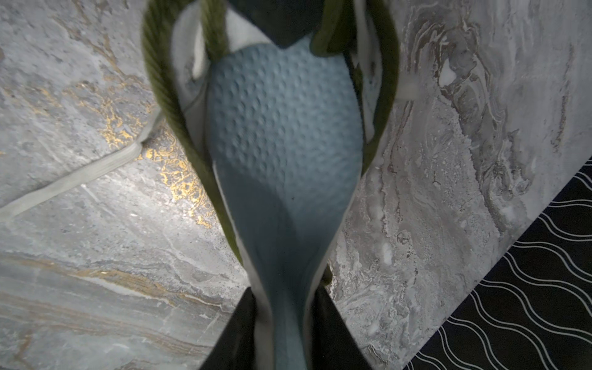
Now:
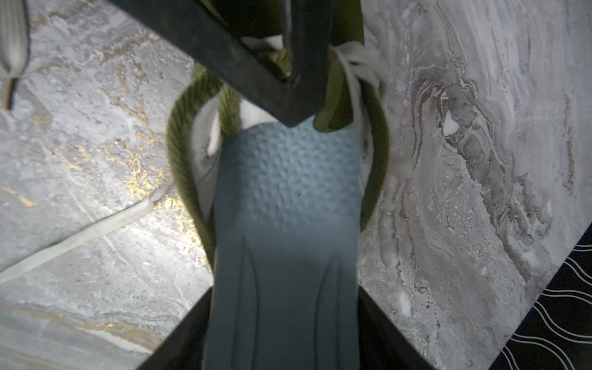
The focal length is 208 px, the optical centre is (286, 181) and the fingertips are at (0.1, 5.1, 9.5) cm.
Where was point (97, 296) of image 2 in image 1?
[87, 246]
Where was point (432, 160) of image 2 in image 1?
[425, 113]
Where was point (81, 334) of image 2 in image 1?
[76, 280]
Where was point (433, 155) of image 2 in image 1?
[426, 107]
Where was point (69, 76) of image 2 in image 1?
[14, 1]
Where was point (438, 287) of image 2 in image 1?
[419, 238]
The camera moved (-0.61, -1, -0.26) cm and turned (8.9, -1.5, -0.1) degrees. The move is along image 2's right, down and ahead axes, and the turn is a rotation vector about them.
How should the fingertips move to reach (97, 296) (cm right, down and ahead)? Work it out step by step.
In image 1: (87, 246)
Lens distortion: small, but non-square pixels can throw off triangulation
Depth by eye ≈ 14.6 cm
Right of the camera ≈ -13.3 cm
Down from the camera ≈ 7.6 cm
From the fingertips = (right, down, depth) - fingertips = (-13.3, 7.6, 14.6) - (0.1, 5.1, 9.5) = (-13.4, 2.5, 5.1) cm
Would closing now pinch that exact spot? no
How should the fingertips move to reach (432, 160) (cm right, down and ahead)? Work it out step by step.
In image 1: (425, 113)
Lens distortion: small, but non-square pixels can throw off triangulation
Depth by eye ≈ 20.7 cm
Right of the camera ≈ 14.6 cm
Down from the camera ≈ -1.9 cm
From the fingertips = (right, down, depth) - fingertips = (14.6, -1.9, 20.7) - (0.1, 5.1, 9.5) = (14.5, -7.0, 11.2) cm
Would closing now pinch that exact spot? no
